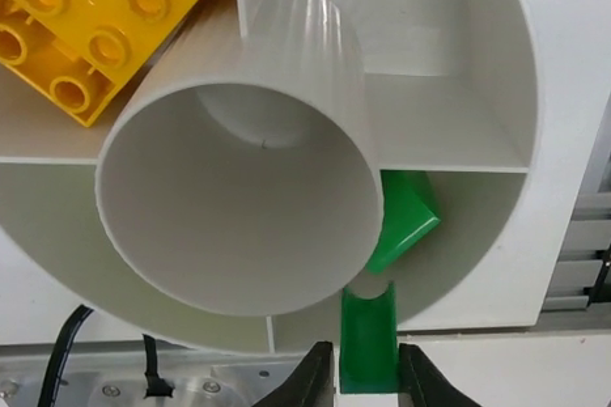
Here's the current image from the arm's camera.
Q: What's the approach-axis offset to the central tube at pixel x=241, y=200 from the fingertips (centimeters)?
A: 4
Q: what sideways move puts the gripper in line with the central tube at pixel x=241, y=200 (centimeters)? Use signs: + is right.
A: -4
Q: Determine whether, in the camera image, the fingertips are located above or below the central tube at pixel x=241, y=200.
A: Below
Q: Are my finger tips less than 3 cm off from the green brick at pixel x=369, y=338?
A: Yes
